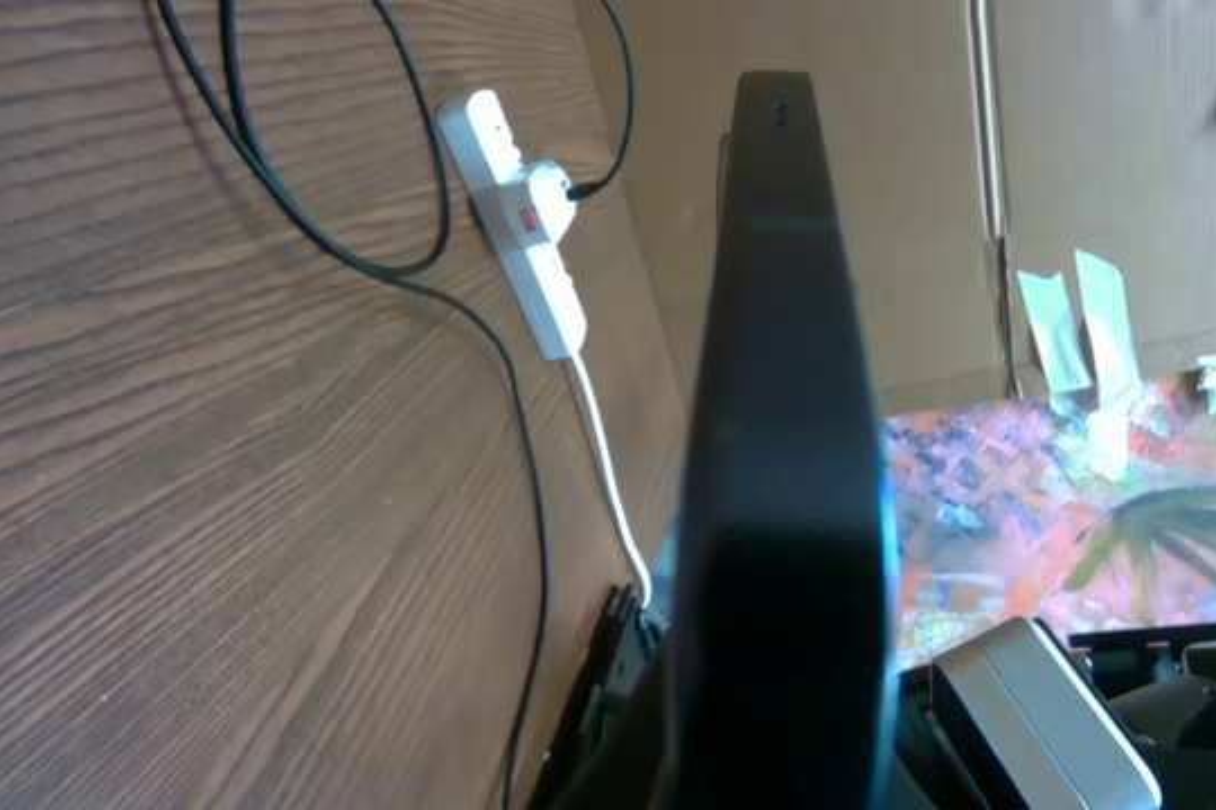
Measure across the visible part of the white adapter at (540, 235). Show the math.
Actual span: about 20.2 cm
Endpoints: (476, 93), (585, 333)
Span in pixels = sqrt((585 - 476)^2 + (333 - 93)^2) = 264 px
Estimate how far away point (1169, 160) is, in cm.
82.3
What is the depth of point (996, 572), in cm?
109.1
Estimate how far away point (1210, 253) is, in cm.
85.4
